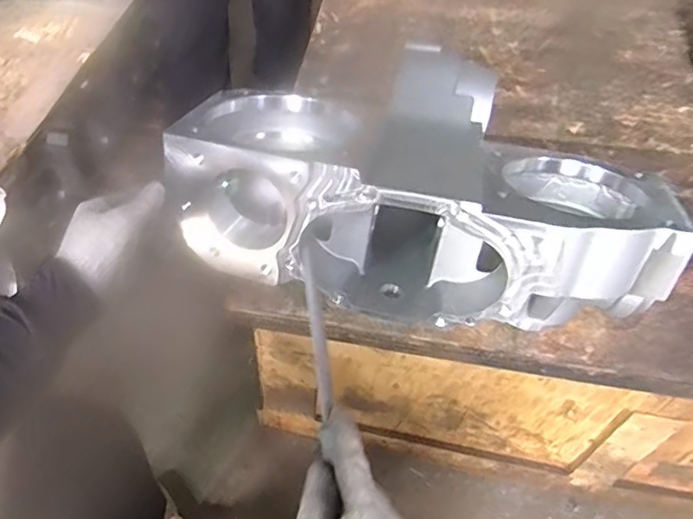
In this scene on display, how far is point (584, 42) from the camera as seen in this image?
39.07 inches

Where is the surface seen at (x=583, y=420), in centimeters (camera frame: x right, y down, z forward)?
(33.5, 23.4, 84.3)

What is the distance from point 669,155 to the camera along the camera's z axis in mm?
805

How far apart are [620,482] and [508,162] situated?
64.5 centimetres

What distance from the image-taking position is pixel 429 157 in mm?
622

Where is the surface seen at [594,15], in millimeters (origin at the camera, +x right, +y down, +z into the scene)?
(429, -433, 1042)

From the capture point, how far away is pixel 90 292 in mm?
415

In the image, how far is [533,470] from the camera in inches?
38.07

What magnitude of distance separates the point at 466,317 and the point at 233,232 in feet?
0.76

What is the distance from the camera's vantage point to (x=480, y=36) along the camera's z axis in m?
0.98

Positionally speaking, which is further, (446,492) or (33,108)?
(446,492)

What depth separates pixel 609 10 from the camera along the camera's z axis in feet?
3.46

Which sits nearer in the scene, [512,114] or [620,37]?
[512,114]

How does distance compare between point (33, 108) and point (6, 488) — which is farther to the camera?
point (33, 108)

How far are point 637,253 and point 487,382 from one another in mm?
352

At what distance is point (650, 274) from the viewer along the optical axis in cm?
50.4

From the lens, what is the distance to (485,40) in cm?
97.6

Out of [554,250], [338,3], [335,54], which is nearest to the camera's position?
[554,250]

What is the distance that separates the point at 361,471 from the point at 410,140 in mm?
367

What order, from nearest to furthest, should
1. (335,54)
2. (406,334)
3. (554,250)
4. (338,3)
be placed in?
(554,250), (406,334), (335,54), (338,3)

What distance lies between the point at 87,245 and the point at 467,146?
0.42 m

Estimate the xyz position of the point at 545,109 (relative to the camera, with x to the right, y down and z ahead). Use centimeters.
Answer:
(28.9, -22.3, 86.3)

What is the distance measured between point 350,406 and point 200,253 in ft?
1.55
